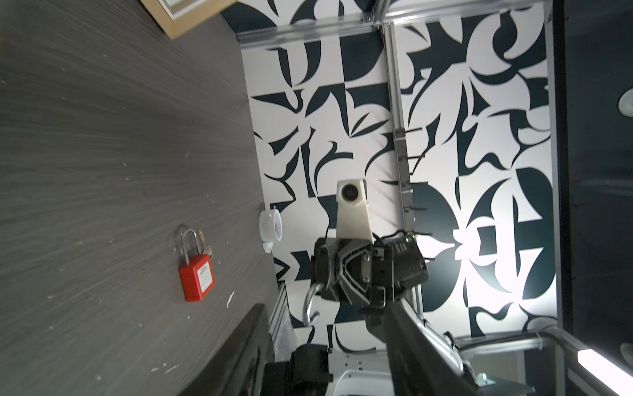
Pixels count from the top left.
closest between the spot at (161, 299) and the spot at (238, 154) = spot at (161, 299)
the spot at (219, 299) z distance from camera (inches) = 14
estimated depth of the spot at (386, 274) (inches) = 10
